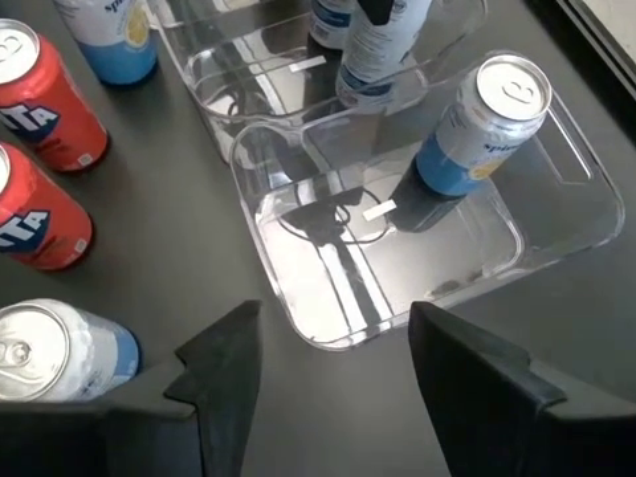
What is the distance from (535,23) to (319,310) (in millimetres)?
421

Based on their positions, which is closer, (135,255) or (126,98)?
(135,255)

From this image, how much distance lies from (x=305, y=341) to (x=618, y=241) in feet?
1.04

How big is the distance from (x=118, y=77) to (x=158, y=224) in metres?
0.15

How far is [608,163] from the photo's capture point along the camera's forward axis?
0.45 m

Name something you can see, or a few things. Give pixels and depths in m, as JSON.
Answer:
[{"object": "silver-blue can", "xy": [476, 126], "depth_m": 0.317}]

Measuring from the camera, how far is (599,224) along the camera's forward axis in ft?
1.07

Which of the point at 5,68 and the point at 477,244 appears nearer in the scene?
the point at 5,68

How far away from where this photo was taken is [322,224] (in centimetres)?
40.0

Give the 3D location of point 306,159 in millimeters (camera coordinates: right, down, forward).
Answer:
(-12, -76, 419)

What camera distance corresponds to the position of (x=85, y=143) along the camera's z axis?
364 millimetres

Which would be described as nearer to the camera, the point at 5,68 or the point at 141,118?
the point at 5,68

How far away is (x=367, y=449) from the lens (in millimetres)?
344

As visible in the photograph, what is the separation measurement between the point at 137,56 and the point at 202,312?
0.25 meters

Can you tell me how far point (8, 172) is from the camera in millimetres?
258

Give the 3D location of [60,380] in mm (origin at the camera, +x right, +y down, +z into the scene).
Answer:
(-145, 80, 232)

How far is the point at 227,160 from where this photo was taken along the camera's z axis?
16.13 inches

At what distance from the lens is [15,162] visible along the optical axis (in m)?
0.27
